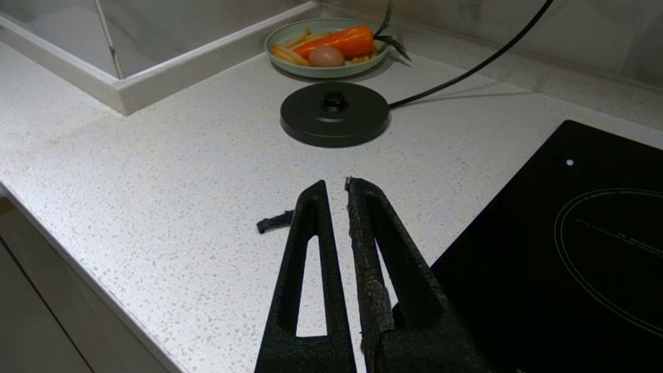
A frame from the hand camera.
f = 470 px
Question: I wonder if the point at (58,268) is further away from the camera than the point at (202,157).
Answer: yep

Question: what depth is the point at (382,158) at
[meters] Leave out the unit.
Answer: 0.548

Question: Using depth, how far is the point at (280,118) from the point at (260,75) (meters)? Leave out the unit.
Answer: 0.144

